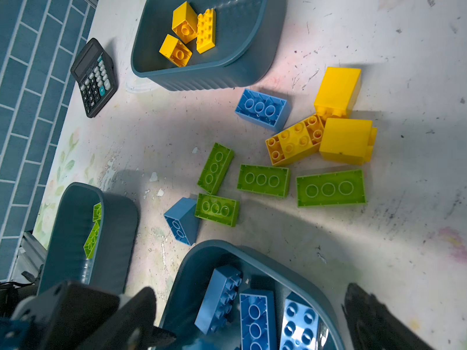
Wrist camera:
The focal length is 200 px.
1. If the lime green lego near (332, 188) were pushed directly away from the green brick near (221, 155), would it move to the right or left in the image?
Right
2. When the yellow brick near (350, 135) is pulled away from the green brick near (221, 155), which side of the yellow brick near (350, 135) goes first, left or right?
Right
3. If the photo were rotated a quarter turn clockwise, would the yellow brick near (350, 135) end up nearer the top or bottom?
Bottom
